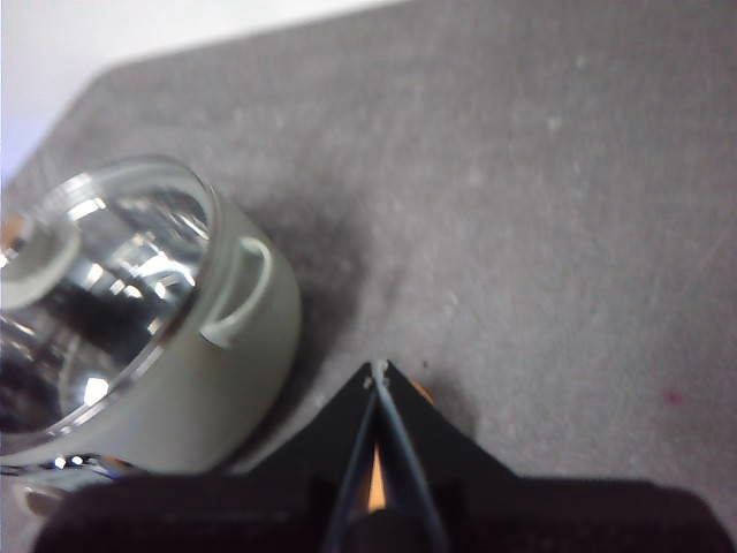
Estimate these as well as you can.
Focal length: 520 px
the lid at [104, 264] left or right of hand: Left
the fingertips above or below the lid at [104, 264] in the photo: Below
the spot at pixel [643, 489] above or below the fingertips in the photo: Below
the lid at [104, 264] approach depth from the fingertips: 29.3 cm
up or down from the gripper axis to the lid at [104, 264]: Down
